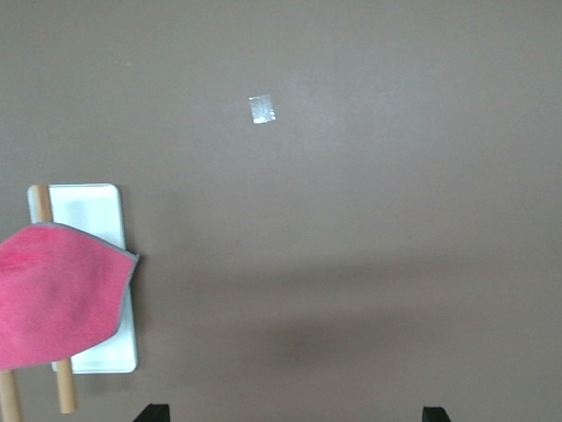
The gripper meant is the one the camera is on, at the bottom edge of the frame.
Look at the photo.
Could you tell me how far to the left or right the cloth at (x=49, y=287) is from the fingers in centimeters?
25.7 left
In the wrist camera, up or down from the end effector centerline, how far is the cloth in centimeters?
0.8 up
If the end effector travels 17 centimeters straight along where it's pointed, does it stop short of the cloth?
yep
